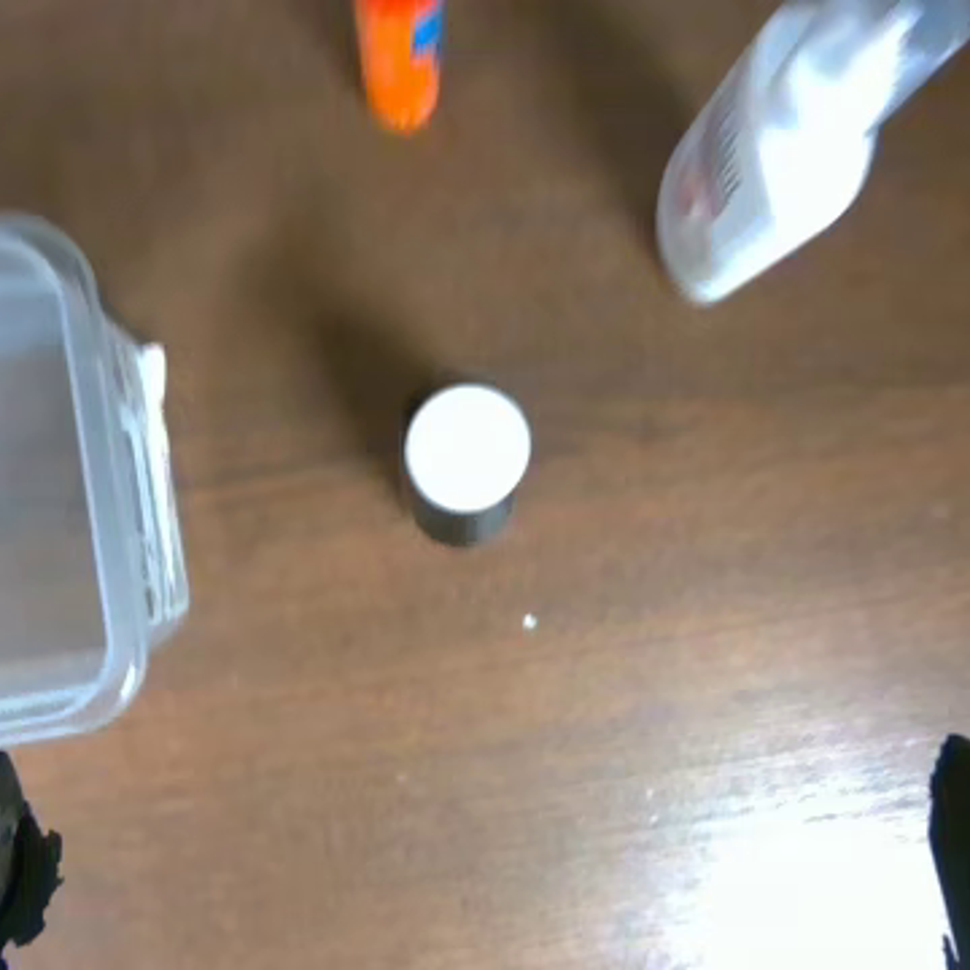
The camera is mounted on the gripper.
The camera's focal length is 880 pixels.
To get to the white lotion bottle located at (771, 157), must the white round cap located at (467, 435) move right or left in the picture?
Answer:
Right
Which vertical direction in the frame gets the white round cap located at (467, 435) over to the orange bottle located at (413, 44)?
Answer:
Up
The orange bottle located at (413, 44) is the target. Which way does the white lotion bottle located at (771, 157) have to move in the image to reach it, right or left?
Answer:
Left
